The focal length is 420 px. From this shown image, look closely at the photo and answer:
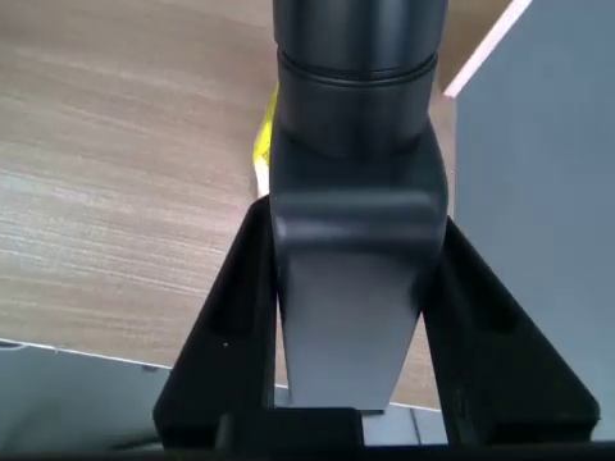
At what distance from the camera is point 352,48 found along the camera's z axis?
6.8 cm

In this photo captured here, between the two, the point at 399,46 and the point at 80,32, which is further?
the point at 80,32

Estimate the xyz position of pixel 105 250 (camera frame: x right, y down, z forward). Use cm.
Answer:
(-17.1, 1.7, 35.4)

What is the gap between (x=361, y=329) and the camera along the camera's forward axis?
0.106 m

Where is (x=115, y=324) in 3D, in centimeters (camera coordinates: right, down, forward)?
(-15.5, 7.6, 33.7)

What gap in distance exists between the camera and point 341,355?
0.116 m

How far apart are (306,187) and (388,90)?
0.023m

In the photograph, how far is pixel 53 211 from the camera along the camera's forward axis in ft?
1.166

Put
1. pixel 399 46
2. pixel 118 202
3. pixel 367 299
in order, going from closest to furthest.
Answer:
pixel 399 46 < pixel 367 299 < pixel 118 202

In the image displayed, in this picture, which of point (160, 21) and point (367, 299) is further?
point (160, 21)

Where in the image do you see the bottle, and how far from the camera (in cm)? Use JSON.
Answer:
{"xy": [354, 192], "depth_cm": 7.8}

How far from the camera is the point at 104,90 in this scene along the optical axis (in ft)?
1.318

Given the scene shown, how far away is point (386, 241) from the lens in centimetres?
8.1

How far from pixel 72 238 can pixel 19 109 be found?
13.8 cm

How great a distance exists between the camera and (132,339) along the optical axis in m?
0.336

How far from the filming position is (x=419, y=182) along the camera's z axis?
0.262 ft

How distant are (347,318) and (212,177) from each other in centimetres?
31.7

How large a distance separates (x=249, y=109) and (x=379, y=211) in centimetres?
37.6
